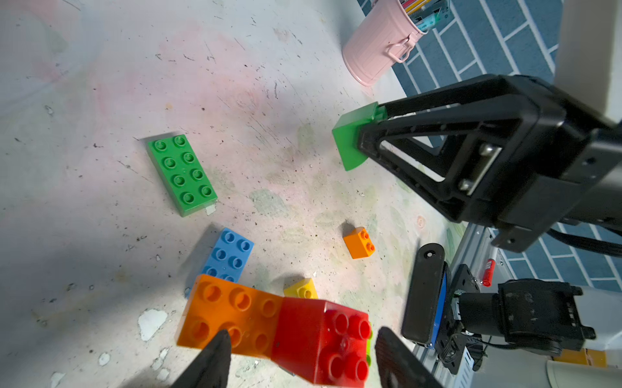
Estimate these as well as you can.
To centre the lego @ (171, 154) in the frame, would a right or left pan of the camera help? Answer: left
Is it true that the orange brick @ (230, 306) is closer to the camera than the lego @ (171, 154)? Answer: yes
